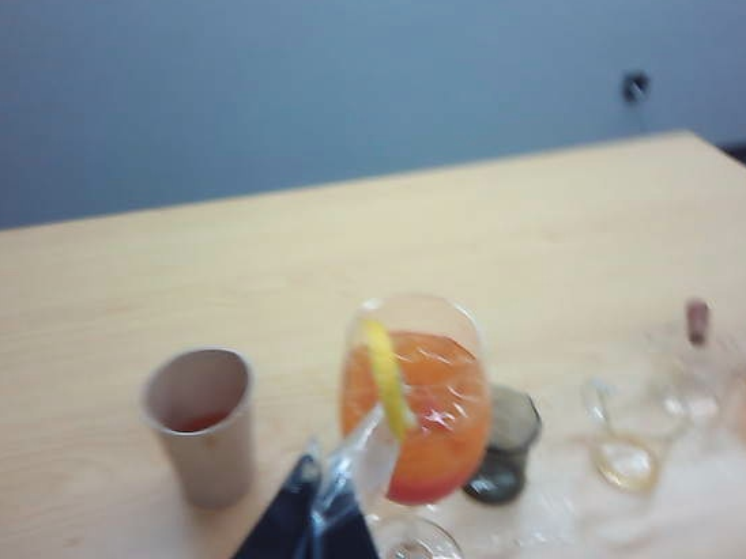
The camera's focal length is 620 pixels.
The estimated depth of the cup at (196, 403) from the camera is 45 cm.
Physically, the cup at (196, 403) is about 11 cm in length.
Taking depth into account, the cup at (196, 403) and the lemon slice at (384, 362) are 25 cm apart.
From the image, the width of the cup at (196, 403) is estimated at 6 cm.
